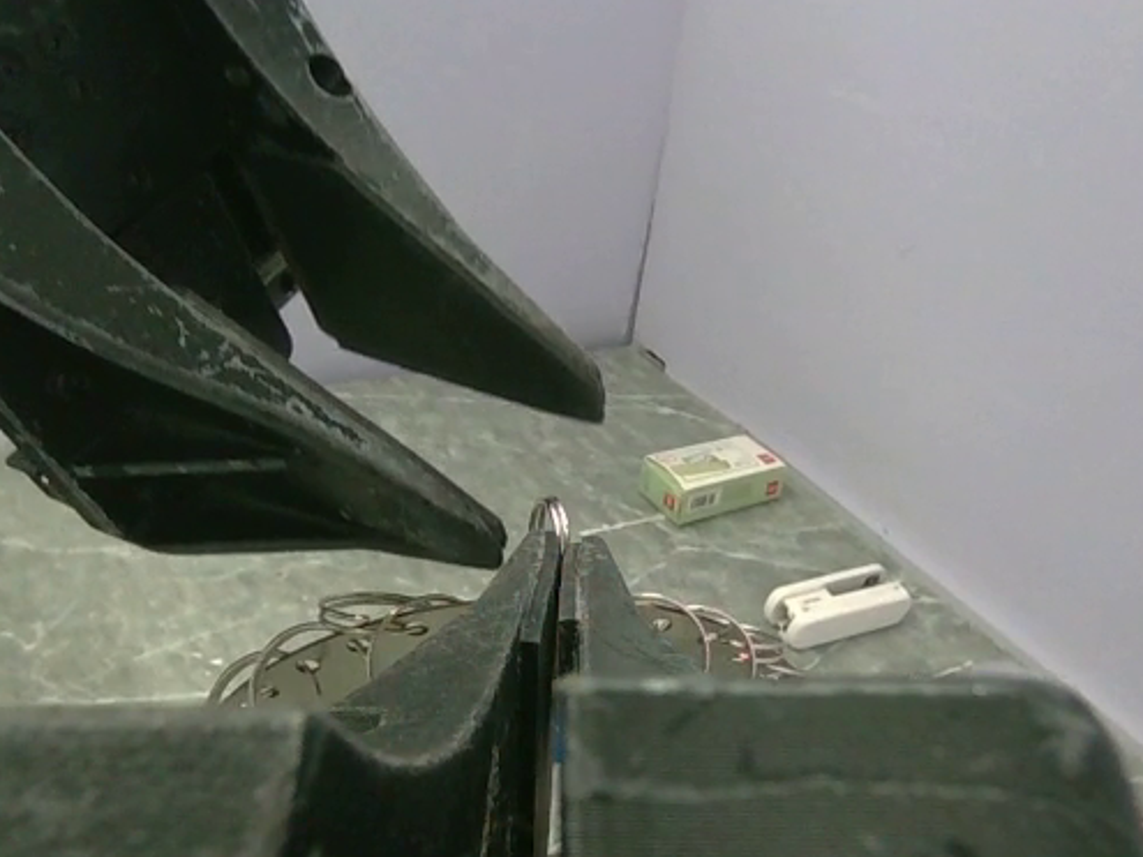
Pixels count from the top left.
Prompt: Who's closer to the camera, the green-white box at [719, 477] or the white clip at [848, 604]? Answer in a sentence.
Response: Pretty sure it's the white clip.

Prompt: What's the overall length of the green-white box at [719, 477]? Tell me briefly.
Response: Around 4.6 inches, longest side.

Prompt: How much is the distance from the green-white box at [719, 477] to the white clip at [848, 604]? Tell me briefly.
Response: approx 6.0 inches

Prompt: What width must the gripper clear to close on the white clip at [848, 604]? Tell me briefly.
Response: roughly 1.7 inches

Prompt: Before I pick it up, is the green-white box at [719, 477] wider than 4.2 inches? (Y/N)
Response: N

